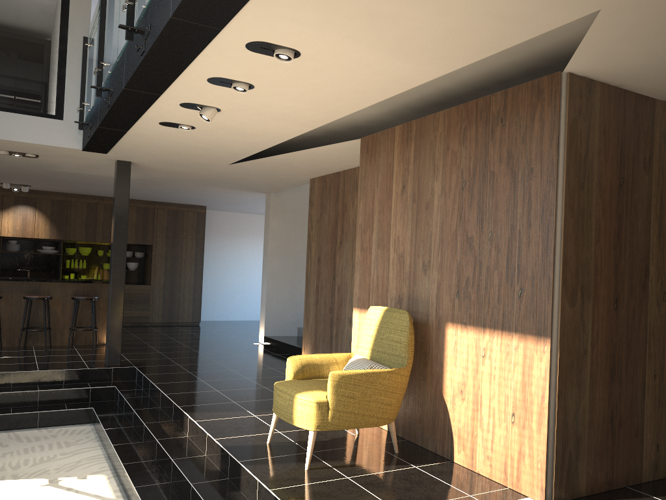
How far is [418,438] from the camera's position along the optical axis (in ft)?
15.3

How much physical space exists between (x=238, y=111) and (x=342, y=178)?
9.37ft

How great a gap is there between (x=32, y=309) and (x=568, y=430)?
8.05m

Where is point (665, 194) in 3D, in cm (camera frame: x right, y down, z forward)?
(238, -45, 412)

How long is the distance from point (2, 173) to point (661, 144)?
9.30 metres

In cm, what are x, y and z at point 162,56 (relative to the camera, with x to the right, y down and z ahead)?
(-107, -126, 363)

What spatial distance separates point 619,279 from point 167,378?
200 inches

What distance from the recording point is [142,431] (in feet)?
18.5

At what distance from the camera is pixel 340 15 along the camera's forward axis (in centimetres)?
297

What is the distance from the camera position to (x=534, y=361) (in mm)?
3668

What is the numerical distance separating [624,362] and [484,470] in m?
1.20

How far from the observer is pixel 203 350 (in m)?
9.21

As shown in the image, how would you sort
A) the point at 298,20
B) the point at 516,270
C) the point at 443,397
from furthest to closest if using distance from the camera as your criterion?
the point at 443,397, the point at 516,270, the point at 298,20

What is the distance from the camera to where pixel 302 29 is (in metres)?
3.16

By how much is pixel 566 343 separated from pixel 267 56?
2588 millimetres

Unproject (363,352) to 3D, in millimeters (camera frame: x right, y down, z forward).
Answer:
(258, 789, 4812)

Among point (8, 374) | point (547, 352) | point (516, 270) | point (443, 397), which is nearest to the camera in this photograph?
point (547, 352)

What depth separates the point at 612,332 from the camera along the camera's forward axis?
12.6ft

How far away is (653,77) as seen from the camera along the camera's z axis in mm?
3646

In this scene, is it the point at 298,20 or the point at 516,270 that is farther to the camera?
the point at 516,270

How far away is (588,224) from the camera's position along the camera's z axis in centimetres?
372

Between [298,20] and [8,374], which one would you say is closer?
[298,20]
